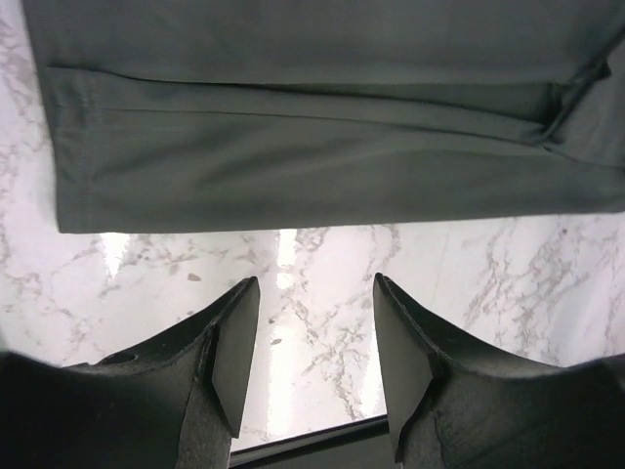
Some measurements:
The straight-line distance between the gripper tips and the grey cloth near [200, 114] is 16.4 cm.
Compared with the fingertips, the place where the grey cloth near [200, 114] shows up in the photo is higher.
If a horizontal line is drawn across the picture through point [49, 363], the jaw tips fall above it.
